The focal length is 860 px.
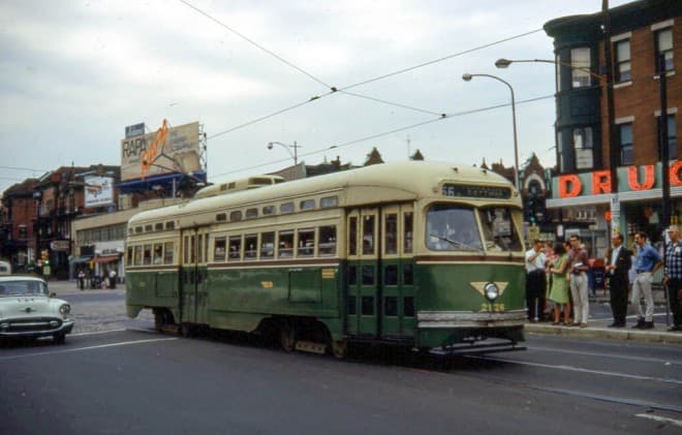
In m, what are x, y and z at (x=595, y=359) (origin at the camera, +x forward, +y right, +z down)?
(12.57, 3.72, 2.06)

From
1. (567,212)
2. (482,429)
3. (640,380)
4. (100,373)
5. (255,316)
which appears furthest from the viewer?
(567,212)

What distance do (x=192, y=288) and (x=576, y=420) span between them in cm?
1162

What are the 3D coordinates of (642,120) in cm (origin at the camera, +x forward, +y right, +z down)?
(3250, 1136, -366)

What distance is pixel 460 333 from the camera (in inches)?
460

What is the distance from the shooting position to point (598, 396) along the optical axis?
9117 mm

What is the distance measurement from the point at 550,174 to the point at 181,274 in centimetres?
2774

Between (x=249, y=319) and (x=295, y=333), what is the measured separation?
1.30m

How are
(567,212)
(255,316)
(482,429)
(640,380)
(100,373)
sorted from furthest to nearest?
(567,212)
(255,316)
(100,373)
(640,380)
(482,429)

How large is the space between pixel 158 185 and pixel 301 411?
7181 centimetres

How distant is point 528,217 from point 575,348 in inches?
855

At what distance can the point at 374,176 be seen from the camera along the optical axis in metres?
12.7

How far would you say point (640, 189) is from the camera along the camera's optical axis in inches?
1252

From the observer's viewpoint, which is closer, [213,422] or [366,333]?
[213,422]

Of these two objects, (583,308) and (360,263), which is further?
(583,308)

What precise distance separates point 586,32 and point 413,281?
26.1m

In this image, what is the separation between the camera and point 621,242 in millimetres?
17031

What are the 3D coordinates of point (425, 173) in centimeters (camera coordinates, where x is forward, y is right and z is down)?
(1219, 119, -63)

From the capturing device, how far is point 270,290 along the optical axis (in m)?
14.9

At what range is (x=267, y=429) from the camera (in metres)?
7.73

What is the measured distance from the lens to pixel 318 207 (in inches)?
543

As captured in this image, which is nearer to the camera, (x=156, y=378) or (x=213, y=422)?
(x=213, y=422)

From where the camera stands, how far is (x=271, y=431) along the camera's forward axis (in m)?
7.62
